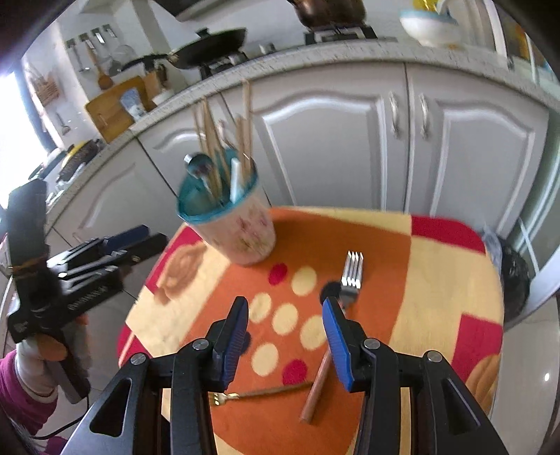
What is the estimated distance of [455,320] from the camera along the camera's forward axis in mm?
176

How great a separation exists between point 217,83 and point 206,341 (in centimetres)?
54.1

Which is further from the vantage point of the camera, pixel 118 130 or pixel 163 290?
pixel 118 130

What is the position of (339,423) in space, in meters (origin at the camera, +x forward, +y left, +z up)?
(0.156, -0.058, -0.175)

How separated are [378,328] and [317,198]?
0.489 m

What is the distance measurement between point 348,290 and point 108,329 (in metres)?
0.828

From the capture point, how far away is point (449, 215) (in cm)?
48.9

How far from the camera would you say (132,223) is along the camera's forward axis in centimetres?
67.0

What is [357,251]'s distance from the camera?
27.7 centimetres

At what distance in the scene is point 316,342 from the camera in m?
0.221

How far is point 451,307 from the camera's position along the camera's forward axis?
7.36 inches

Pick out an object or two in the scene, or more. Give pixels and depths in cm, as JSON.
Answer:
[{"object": "copper handle", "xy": [317, 392], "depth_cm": 18.2}, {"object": "small gold fork", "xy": [245, 396], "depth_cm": 20.1}, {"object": "silver fork", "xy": [352, 275], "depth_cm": 25.1}, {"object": "cup", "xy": [242, 231], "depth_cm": 26.0}]

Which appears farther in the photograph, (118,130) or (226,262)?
(118,130)

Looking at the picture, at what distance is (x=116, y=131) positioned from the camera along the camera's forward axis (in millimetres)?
683

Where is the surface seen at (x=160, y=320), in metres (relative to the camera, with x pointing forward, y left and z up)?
(0.301, 0.199, -0.120)

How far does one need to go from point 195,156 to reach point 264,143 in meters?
0.323

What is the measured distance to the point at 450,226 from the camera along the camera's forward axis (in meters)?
0.248

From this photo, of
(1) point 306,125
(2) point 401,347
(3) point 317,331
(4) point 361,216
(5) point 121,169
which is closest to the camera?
(2) point 401,347
